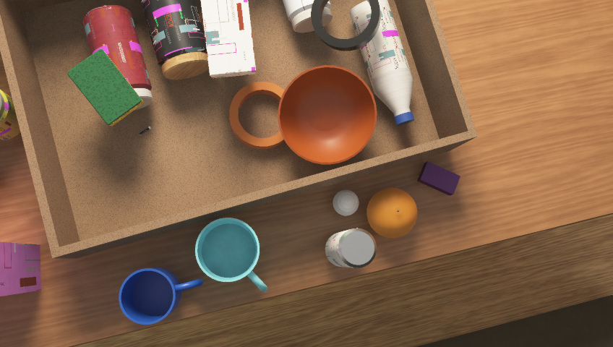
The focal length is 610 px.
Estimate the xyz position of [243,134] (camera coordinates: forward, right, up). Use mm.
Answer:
(934, -95, 60)

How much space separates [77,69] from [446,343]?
119.8cm

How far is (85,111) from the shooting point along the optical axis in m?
0.937

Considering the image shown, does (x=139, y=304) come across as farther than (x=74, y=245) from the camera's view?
Yes

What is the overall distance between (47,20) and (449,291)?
48.62 inches

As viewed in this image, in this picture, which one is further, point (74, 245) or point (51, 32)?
point (51, 32)

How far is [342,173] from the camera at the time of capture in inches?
33.34

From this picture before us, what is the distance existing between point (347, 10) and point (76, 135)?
0.471 m

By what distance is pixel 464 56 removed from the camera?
1019 mm

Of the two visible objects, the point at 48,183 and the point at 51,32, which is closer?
the point at 48,183

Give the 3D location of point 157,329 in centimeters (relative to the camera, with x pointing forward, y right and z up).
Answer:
(160.8, -39.1, -40.8)

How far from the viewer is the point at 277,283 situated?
93.5 centimetres

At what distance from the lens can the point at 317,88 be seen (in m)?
0.941

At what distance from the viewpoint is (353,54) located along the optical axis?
99.5 centimetres

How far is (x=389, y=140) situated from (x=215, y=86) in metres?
0.290

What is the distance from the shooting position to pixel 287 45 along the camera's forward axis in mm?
986

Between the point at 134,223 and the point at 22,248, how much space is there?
0.157m

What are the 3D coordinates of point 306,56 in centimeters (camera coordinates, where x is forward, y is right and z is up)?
(98.6, -0.1, 18.7)

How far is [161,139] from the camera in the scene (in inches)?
37.15

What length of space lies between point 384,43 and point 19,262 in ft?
1.982

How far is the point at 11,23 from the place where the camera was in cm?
87.0
